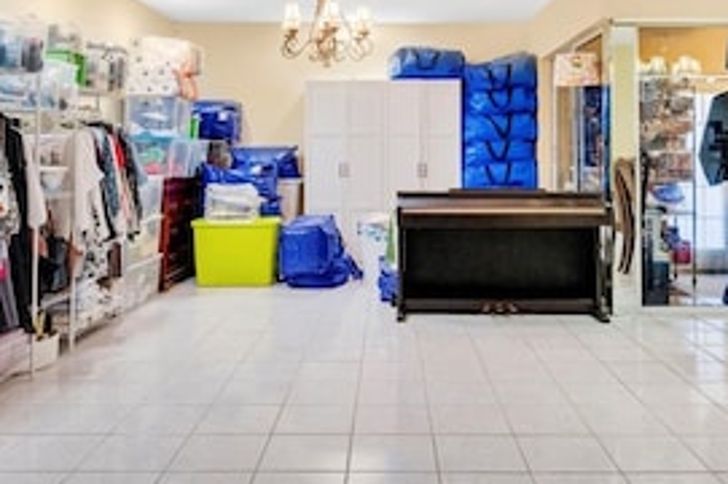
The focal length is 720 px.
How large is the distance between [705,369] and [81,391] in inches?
128

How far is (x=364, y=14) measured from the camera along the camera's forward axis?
5.32 metres

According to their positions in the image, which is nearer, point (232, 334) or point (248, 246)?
point (232, 334)

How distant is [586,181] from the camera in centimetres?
628

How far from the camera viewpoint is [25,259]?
3.89m

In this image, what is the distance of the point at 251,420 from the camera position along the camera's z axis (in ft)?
10.8

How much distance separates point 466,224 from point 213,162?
3.23 m

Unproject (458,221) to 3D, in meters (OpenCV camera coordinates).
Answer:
(0.67, -0.17, 5.04)

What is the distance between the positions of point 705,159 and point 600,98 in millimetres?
908

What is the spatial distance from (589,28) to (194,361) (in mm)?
3802

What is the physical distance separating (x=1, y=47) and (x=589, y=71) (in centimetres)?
416

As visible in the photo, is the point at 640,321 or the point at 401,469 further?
the point at 640,321

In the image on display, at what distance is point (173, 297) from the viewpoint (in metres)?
6.08

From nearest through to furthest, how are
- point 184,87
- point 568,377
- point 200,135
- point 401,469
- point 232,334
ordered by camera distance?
point 401,469 < point 568,377 < point 232,334 < point 184,87 < point 200,135

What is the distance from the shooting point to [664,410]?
11.1 feet

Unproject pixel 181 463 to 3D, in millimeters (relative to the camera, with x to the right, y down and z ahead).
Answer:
(-678, 801, 2860)

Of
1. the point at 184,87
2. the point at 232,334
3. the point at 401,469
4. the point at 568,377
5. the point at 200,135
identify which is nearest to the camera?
the point at 401,469

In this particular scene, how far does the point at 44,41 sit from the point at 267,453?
262 centimetres

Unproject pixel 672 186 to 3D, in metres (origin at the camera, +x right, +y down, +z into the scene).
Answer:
(2.38, -0.45, 5.43)

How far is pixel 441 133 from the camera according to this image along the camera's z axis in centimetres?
758

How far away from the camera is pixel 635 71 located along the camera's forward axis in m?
5.19

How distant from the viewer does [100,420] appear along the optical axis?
3315 millimetres

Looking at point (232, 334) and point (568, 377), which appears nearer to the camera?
point (568, 377)
